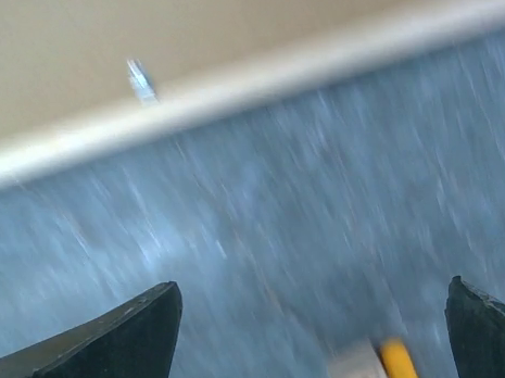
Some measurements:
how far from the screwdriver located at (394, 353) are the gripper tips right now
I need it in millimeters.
About 151mm straight-line.
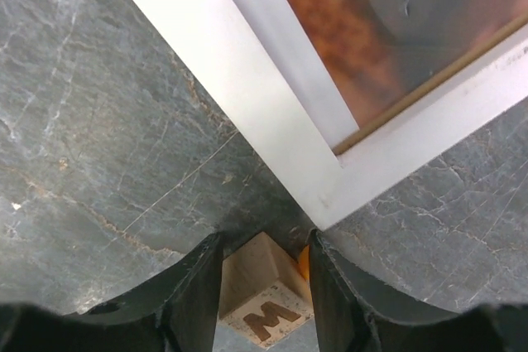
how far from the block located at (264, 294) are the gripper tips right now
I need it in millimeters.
About 24mm straight-line.
